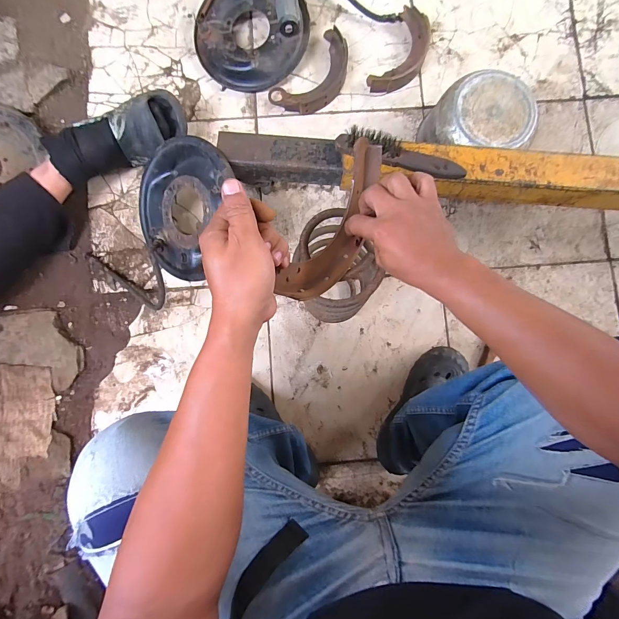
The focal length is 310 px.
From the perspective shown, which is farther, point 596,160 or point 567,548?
point 596,160

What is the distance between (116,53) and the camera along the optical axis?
76.1 centimetres

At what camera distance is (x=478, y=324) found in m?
0.30

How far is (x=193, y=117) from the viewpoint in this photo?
2.460 feet

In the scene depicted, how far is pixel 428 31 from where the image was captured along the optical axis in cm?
72.1

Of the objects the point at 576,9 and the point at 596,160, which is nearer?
the point at 596,160

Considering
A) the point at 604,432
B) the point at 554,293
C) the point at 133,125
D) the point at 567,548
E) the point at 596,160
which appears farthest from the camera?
the point at 554,293

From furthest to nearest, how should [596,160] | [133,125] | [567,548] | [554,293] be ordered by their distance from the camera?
[554,293] > [133,125] > [596,160] > [567,548]

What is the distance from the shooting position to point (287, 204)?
0.73 meters

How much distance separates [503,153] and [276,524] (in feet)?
2.24

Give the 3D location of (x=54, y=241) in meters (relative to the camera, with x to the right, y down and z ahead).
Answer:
(-0.567, -0.152, 0.708)

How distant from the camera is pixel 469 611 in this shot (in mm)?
273

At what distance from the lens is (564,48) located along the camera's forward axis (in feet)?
2.48

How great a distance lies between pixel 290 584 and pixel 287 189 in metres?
0.70

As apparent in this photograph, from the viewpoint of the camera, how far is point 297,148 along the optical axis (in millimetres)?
575

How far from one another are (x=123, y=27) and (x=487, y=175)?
0.91m

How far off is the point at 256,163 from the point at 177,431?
48.9cm

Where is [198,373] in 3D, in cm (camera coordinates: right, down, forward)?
(-8.8, 5.1, 25.0)

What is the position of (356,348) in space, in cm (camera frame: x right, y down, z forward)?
(10.6, 8.8, 70.9)

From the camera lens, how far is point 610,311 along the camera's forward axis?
0.72m

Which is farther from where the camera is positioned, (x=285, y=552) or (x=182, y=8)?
(x=182, y=8)

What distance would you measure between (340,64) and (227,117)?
29.1 centimetres

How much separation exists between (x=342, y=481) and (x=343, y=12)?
3.603 ft
